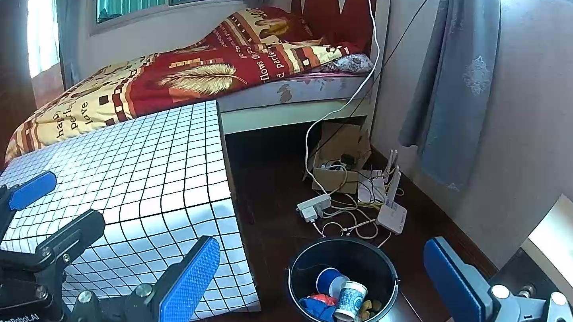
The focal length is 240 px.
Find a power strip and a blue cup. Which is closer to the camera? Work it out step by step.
Power strip: pixel (314, 206), depth ≈ 94.4 cm
Blue cup: pixel (330, 281), depth ≈ 57.5 cm
Depths: 57.5 < 94.4
Closer: blue cup
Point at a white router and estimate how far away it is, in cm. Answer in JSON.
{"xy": [392, 214], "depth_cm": 94.0}
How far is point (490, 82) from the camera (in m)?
0.499
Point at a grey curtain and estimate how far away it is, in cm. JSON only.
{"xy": [458, 72], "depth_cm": 54.6}
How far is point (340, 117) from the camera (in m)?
1.146
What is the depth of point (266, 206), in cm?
100.2
